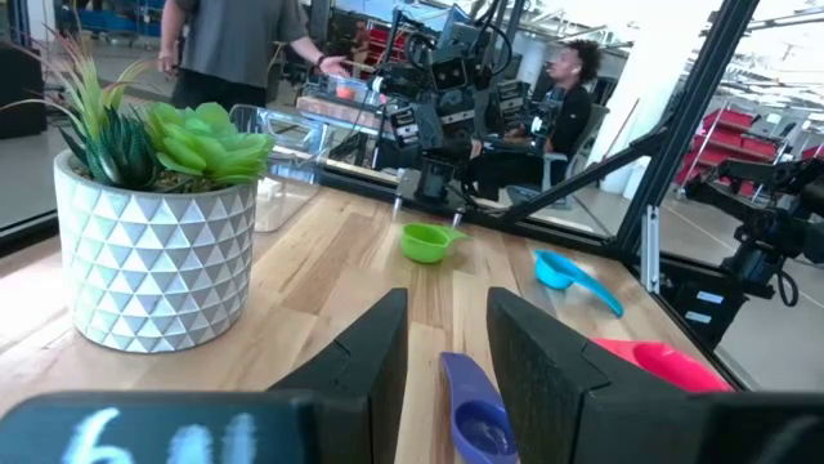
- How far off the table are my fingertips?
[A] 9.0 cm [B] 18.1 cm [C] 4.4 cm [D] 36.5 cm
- [B]
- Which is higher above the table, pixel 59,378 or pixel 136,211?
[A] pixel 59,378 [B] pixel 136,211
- [B]
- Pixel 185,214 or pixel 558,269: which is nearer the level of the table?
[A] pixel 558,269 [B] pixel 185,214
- [A]
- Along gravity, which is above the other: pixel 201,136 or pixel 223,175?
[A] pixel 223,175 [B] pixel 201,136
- [B]
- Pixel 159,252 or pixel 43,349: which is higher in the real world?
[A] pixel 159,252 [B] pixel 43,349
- [A]
